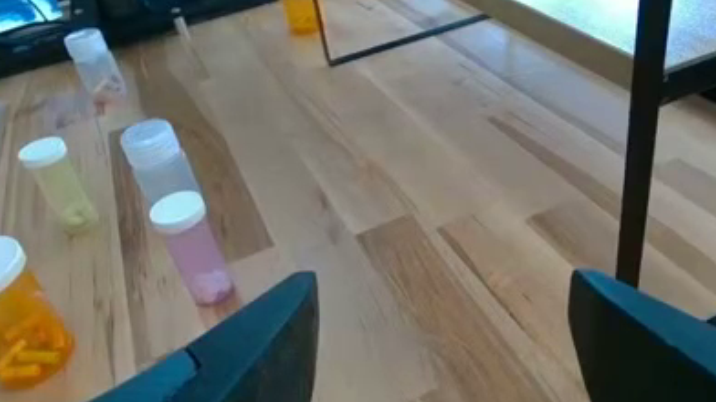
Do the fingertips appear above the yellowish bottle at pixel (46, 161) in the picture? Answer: no
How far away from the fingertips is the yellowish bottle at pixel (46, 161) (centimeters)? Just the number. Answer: 34.0
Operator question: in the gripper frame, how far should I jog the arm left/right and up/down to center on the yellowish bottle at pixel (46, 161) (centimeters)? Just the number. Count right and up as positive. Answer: -22.6, -5.2
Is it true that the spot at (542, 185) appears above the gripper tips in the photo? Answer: yes
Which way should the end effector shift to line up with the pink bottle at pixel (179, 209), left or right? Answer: left
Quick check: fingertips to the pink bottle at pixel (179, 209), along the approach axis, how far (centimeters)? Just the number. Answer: 17.7
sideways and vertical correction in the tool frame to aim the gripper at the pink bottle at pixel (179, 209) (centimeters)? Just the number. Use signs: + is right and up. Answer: -11.9, -5.4
